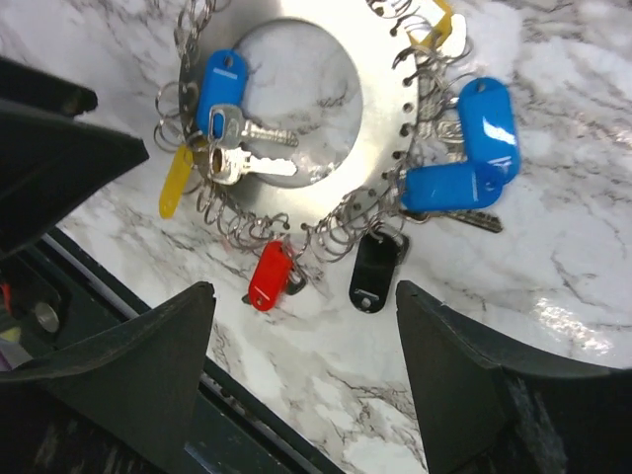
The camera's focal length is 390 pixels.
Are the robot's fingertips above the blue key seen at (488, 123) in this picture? no
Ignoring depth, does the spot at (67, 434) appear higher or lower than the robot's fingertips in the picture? lower
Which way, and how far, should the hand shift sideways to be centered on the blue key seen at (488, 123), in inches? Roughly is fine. right: 3 in
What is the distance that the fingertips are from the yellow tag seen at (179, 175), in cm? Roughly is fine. 13 cm
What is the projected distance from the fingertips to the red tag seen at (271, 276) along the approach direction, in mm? 54 mm
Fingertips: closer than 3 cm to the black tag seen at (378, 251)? no
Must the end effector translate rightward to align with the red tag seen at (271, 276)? no
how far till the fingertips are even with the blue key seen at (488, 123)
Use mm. 66 mm
